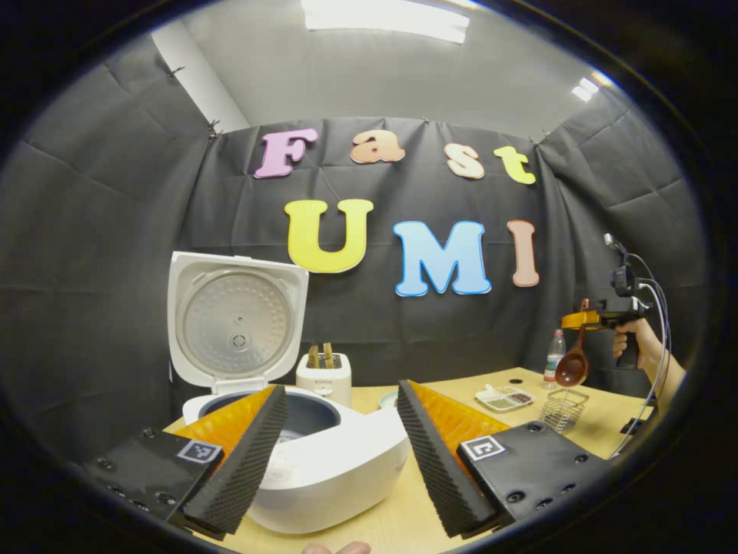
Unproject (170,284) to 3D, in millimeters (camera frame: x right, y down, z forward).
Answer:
(-263, 10, 250)

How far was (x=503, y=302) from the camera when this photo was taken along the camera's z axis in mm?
896

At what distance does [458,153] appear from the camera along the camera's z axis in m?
0.97

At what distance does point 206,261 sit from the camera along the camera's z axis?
294mm

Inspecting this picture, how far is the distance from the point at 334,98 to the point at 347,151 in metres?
1.51

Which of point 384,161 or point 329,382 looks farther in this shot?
point 384,161

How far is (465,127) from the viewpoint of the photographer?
3.322ft

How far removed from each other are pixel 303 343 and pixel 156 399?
0.68 metres

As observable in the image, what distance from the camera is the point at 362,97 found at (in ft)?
5.66

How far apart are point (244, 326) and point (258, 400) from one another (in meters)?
0.29

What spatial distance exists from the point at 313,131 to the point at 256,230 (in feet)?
2.09

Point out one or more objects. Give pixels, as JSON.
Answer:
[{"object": "open rice cooker", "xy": [307, 454]}]

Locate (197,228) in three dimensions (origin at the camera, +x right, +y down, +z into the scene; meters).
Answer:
(-0.723, -0.247, 0.849)

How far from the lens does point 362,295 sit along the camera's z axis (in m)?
0.87

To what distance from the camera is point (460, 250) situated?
0.90 m

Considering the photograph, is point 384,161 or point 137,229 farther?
point 384,161

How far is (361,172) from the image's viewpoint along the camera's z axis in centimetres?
95.3
